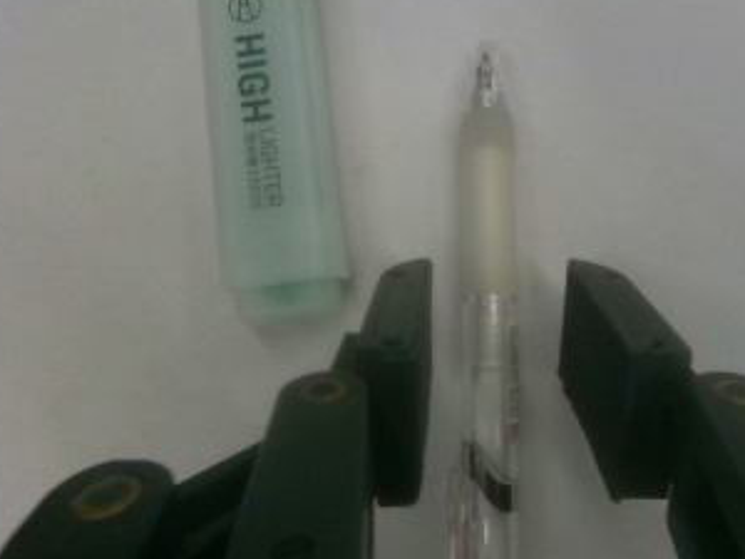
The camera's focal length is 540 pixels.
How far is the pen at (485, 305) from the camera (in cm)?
10.8
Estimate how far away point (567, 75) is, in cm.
12.0
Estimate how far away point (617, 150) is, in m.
0.118
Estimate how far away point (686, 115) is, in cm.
11.8
